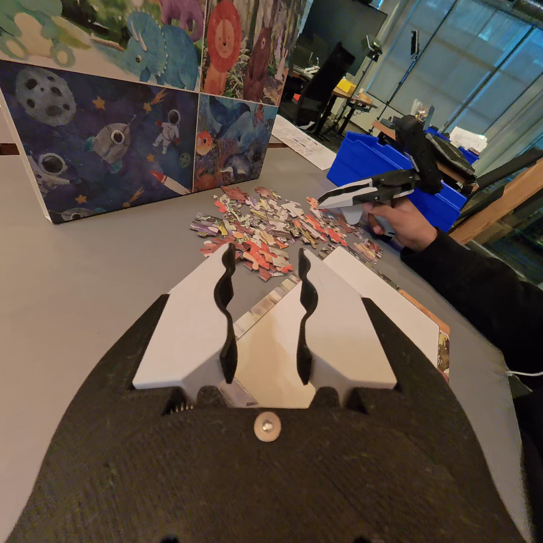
1. What's the camera's distance to point [202, 183], in m? Digits only.
0.309
2. How far off is point [135, 241] from whoever took this picture, in m? Digits only.
0.219
3. How far away does point [32, 147] sit from the point where this was shot, in m? Digits only.
0.158
4. Does point [492, 130] appear deeper in the image than point [291, 374]?
Yes.
5. What's the camera-distance offset of point [476, 92] beyond point [284, 359], in m? Digits only.
4.345
